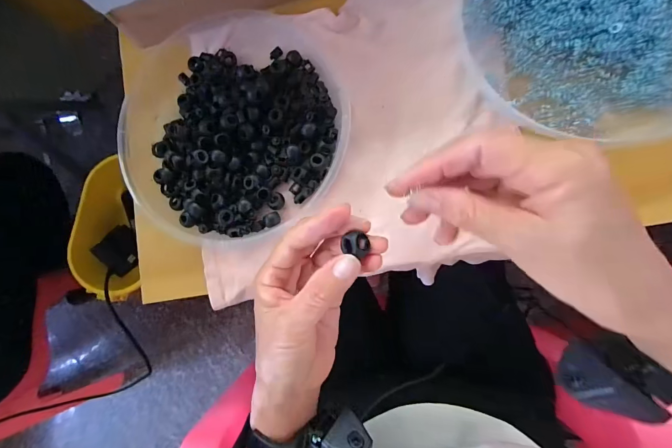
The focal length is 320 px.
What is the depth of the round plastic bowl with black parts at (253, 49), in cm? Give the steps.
Endpoints: (118, 128), (351, 128)
Real span ≈ 24.0 cm
Span in pixels = 351 - 118 = 233 px
Depth = focal length × real span / span in pixels = 320 × 24.0 / 233 = 33.0 cm
